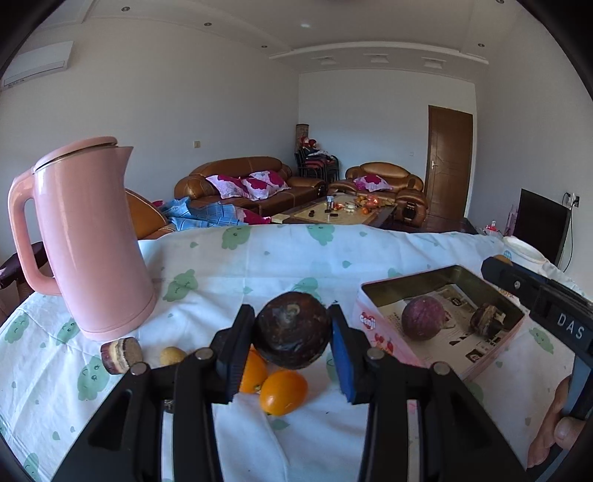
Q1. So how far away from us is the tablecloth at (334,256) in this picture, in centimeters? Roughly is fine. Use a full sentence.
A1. The tablecloth at (334,256) appears at a camera distance of 34 centimeters.

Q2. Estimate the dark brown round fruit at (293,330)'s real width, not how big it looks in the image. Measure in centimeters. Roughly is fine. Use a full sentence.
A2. Width-wise, the dark brown round fruit at (293,330) comes in at 4 centimeters.

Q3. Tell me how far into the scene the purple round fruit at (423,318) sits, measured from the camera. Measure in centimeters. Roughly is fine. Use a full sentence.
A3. The depth of the purple round fruit at (423,318) is 19 centimeters.

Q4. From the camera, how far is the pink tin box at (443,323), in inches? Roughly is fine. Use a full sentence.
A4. Relative to the camera, the pink tin box at (443,323) sits at a depth of 8 inches.

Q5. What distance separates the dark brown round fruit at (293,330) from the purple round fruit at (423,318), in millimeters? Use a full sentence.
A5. The actual distance between the dark brown round fruit at (293,330) and the purple round fruit at (423,318) is close to 167 millimeters.

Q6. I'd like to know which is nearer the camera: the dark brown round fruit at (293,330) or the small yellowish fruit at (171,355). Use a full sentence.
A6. Between the dark brown round fruit at (293,330) and the small yellowish fruit at (171,355), the one closer to the camera is the dark brown round fruit.

